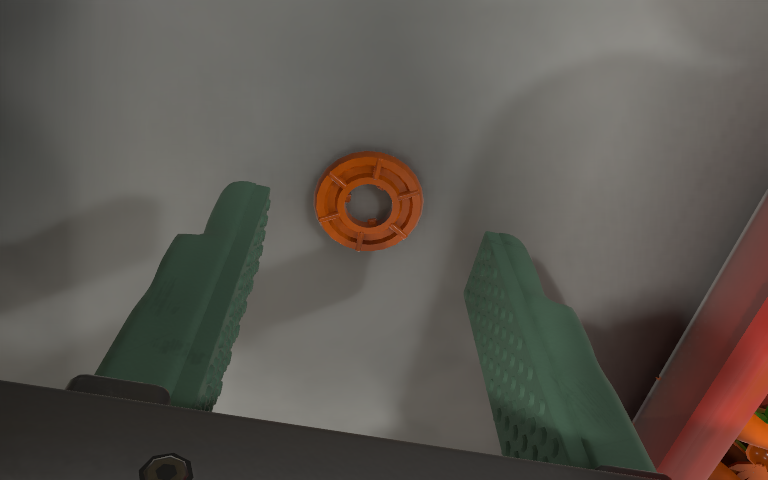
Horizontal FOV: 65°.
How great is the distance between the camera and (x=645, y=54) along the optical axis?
158mm

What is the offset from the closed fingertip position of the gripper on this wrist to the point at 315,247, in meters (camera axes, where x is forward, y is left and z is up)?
(0.031, 0.018, -0.002)

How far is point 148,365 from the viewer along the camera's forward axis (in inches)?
3.30

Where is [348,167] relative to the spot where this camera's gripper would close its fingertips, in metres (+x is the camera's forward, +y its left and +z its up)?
(0.015, 0.007, 0.021)

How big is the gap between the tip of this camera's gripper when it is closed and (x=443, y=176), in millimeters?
34

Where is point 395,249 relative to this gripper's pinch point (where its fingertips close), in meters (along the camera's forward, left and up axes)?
(0.032, -0.007, -0.002)

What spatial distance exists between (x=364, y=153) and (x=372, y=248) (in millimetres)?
30

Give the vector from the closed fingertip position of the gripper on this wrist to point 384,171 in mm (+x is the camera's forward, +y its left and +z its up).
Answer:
(17, -3, 20)

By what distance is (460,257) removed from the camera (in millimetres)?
186

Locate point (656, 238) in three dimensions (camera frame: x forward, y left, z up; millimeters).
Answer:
(185, -83, 0)

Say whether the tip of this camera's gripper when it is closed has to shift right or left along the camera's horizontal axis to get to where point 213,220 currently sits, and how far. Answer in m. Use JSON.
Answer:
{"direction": "left", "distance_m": 0.032}

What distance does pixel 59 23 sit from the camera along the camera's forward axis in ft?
0.495

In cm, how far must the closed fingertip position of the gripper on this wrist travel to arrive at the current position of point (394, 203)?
2.4

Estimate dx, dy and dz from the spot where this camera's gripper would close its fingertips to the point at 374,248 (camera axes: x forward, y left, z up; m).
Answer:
(0.028, 0.000, -0.002)

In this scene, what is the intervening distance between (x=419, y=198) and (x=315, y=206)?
30 mm

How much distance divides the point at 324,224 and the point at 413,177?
0.029 meters

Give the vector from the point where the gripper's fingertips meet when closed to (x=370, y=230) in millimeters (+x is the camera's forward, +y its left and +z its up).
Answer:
(24, 1, 3)

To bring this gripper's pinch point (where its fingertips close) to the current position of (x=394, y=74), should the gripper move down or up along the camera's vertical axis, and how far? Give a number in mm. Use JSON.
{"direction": "up", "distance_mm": 44}

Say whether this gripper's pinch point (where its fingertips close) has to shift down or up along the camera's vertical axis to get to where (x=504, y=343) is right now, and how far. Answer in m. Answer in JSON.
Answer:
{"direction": "down", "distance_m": 0.020}

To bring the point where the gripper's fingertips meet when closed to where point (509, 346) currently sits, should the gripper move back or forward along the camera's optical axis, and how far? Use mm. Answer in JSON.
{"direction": "back", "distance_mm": 33}
